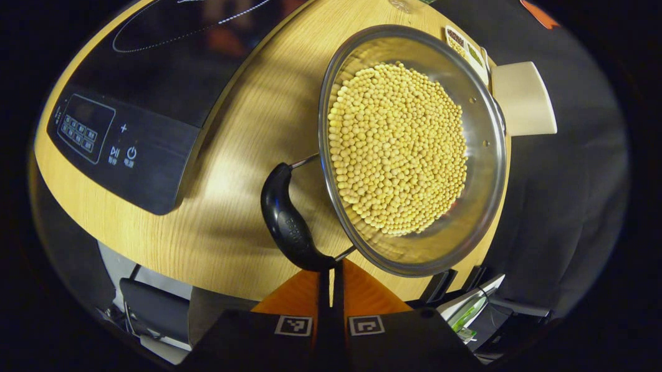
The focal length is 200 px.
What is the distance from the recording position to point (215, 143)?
5.12 inches

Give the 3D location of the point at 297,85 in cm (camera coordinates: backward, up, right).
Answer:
(-14.8, 9.7, -2.8)

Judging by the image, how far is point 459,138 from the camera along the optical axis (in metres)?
0.194

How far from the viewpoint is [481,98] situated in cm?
16.1

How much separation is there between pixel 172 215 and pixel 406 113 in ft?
0.768

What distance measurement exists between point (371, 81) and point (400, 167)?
0.308 feet

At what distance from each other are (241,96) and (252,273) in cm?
17.2

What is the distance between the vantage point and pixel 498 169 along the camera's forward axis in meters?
0.174

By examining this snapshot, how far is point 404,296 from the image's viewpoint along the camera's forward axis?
0.241 m

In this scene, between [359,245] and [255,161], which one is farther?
[255,161]

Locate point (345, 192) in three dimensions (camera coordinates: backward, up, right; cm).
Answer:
(-15.6, -0.6, 1.1)

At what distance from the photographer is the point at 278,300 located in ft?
0.276

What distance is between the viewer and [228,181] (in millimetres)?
137

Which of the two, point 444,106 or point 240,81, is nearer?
point 240,81

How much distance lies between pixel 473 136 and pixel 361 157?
6.12 inches

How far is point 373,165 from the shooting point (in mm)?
162

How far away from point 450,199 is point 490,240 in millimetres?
274

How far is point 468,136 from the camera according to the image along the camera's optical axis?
0.192 metres

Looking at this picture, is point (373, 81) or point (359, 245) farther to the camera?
point (373, 81)

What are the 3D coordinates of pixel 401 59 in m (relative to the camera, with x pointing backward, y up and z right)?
(-0.151, 0.141, 0.071)

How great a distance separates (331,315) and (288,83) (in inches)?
7.25
